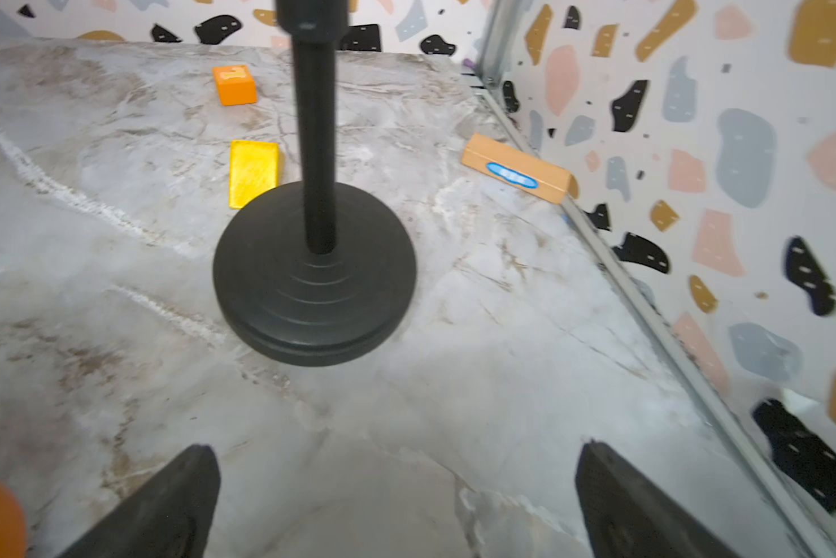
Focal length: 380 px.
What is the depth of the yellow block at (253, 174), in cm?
24.0
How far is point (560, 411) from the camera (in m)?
0.20
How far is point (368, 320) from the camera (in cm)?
19.4
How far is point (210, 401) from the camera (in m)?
0.17
